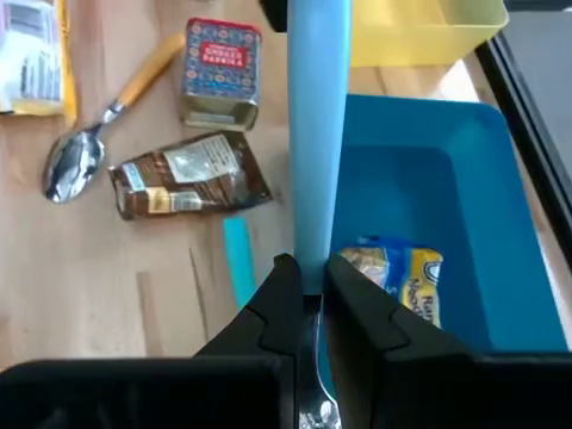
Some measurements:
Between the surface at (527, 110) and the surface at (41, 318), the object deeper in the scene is the surface at (527, 110).
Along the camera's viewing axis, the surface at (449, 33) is 37.7 cm out.
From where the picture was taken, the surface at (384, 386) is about 6.4 cm away.
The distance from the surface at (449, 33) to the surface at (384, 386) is 40.0 cm.
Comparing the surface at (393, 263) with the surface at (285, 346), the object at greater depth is the surface at (393, 263).
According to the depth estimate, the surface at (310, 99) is 8.0 cm from the camera.
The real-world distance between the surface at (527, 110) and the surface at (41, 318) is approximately 49.4 cm.
